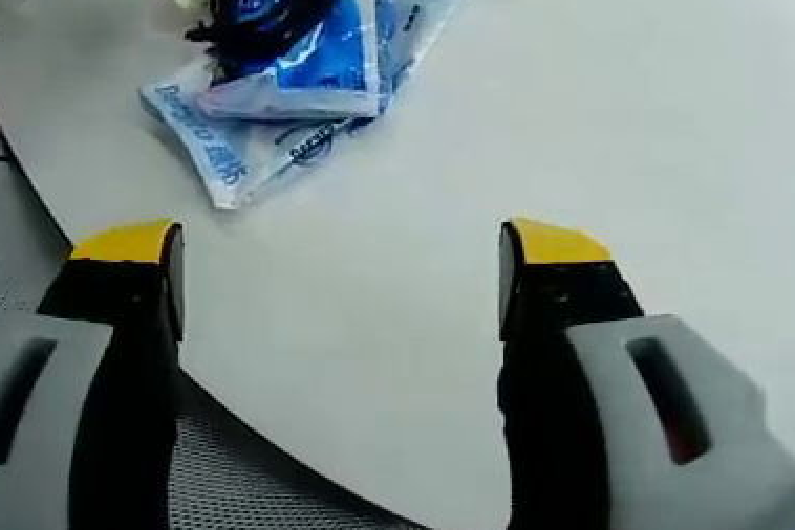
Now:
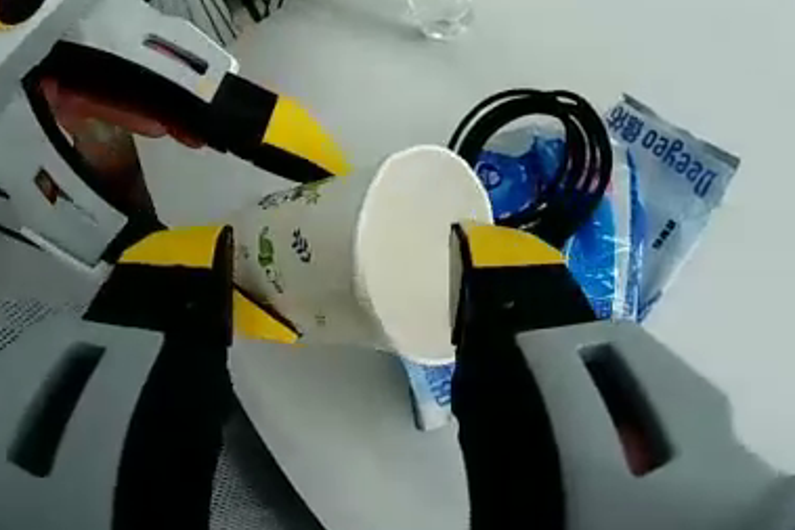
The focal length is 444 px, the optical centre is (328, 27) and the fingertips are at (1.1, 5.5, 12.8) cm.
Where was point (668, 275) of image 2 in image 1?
[418, 48]
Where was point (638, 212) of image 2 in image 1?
[385, 7]
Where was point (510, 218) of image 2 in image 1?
[257, 20]
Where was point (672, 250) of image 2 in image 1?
[419, 29]
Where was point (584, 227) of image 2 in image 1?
[328, 18]
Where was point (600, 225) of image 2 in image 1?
[344, 15]
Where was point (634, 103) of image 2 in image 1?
out of view
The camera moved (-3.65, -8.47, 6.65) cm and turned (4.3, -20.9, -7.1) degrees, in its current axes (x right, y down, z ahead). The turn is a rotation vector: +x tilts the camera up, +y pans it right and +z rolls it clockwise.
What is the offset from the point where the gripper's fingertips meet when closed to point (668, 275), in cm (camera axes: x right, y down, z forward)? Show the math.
In image 1: (418, 48)
Lens distortion: too large to triangulate
Depth by eye ≈ 14.7 cm
Right of the camera ≈ 17.1 cm
Down from the camera ≈ 12.6 cm
From the fingertips = (right, down, depth) - fingertips = (17.1, 12.6, 14.7) - (1.1, 5.5, 12.8) = (16.0, 7.1, 1.9) cm
Would the fingertips close on that exact spot? no
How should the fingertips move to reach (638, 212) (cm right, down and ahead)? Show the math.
In image 1: (385, 7)
Lens distortion: too large to triangulate
Depth by eye ≈ 18.4 cm
Right of the camera ≈ 17.0 cm
Down from the camera ≈ 10.2 cm
From the fingertips = (right, down, depth) - fingertips = (17.0, 10.2, 18.4) - (1.1, 5.5, 12.8) = (15.9, 4.7, 5.6) cm
Would the fingertips close on that exact spot? no
